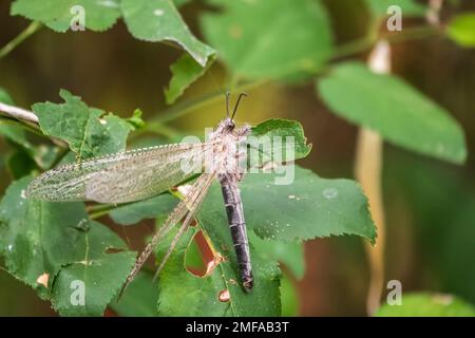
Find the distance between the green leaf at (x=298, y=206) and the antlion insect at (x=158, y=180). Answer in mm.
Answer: roughly 33 mm
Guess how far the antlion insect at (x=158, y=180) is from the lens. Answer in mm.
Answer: roughly 244 mm
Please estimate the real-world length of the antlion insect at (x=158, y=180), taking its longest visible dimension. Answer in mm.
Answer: roughly 47 mm
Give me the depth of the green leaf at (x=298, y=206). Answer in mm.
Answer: roughly 242 mm
